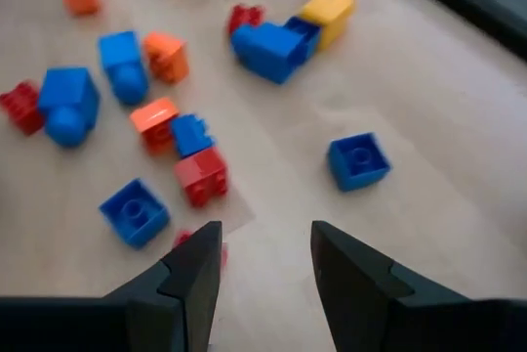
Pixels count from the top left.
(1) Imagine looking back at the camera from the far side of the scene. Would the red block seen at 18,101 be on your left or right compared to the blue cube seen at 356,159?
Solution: right
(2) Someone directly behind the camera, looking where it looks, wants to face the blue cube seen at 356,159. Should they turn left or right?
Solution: right
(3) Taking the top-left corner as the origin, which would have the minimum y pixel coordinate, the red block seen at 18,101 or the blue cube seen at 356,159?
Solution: the red block
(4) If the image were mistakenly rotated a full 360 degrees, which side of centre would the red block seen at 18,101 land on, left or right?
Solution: left
